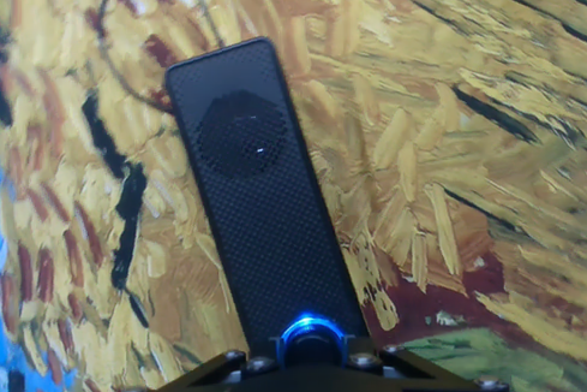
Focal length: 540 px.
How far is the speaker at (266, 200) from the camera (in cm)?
25.8
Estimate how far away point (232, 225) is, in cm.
26.3
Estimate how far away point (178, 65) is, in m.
0.27
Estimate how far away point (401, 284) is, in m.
0.32
